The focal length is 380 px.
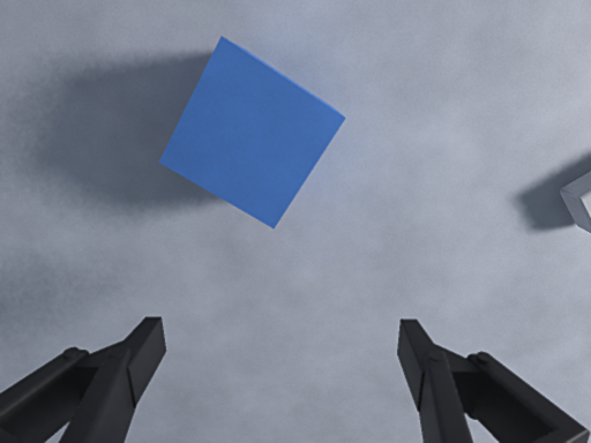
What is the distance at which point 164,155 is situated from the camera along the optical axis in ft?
0.55

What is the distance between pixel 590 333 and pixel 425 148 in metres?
0.18

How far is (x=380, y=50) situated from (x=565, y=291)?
0.20 meters

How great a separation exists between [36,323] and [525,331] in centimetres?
34.9

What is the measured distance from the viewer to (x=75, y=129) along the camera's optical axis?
22.4 cm

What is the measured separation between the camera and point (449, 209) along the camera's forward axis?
23.5 centimetres

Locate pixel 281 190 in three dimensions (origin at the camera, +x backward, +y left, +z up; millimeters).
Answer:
(-172, 7, 14)

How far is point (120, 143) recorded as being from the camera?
0.23 m

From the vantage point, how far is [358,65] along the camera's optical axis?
208mm

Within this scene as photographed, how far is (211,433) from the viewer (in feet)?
1.00

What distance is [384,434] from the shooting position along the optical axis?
0.30 m

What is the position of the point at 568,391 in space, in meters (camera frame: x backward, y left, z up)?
(-0.283, -0.204, -0.127)

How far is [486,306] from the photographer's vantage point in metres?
0.26

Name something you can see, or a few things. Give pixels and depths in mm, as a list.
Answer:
- cube [249, 134]: 163 mm

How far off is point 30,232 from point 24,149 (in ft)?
0.18

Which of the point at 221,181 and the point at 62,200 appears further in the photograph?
the point at 62,200

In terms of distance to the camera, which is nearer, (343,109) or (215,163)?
(215,163)

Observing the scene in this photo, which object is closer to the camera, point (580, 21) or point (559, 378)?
point (580, 21)
